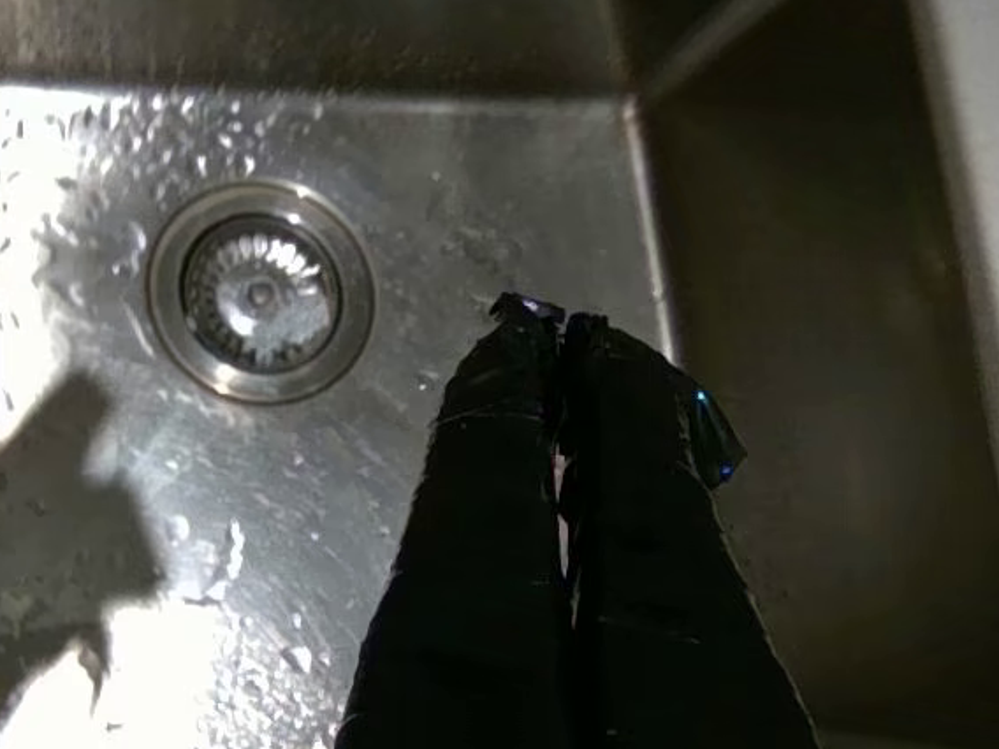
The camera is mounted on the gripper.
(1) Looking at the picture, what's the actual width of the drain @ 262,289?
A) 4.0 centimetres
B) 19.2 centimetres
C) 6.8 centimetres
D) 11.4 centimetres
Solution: D) 11.4 centimetres
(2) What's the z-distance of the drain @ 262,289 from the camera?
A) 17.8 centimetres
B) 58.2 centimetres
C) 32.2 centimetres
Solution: B) 58.2 centimetres
